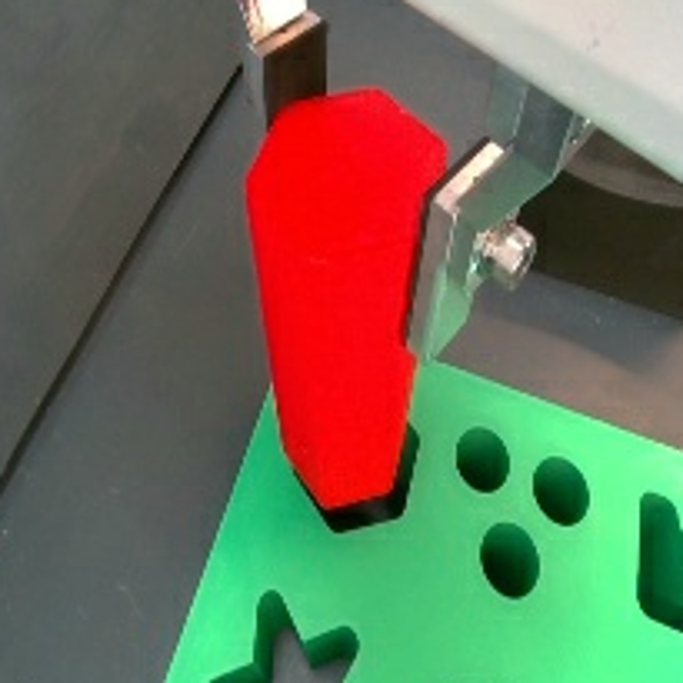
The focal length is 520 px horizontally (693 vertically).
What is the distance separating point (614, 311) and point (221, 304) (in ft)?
0.758

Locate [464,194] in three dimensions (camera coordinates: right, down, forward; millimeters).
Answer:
(25, -22, 106)

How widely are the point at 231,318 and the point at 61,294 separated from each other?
9.6cm

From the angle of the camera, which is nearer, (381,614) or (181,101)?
(381,614)

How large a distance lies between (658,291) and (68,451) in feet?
1.091

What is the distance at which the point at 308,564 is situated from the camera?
19.8 cm

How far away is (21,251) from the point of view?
10.93 inches

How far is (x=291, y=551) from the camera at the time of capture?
0.656 ft

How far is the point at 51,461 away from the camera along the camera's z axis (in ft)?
0.886

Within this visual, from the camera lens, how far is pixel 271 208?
0.397 feet

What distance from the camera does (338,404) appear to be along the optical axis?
147 millimetres

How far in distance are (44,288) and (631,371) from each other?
0.327m

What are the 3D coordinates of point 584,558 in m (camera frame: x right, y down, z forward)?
(0.092, 0.062, 0.198)

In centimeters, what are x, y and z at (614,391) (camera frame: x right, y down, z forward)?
(14.8, 2.0, 28.6)

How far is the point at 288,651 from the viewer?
22.7 cm

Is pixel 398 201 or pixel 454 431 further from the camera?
pixel 454 431

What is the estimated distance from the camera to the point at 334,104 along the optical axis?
0.139m

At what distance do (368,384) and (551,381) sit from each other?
7.08 inches

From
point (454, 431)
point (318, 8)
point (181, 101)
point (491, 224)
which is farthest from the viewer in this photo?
point (318, 8)

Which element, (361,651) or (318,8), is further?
(318,8)

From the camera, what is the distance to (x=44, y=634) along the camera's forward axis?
233mm

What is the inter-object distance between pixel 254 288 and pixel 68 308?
0.351ft

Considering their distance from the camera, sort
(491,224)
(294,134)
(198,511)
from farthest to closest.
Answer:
(198,511)
(294,134)
(491,224)
